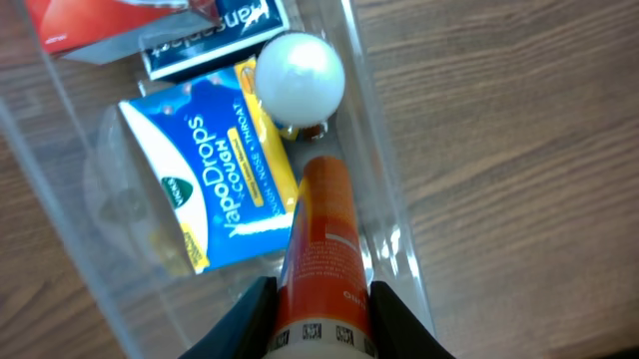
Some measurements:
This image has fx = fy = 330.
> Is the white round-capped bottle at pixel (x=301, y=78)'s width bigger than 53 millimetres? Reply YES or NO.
NO
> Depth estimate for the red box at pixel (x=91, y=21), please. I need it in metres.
Approximately 0.137 metres
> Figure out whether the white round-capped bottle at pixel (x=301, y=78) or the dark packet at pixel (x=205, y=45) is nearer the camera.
The white round-capped bottle
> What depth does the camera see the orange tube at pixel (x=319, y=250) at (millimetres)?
Approximately 97 millimetres
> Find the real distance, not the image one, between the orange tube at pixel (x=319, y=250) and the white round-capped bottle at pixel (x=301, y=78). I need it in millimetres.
Approximately 55 millimetres
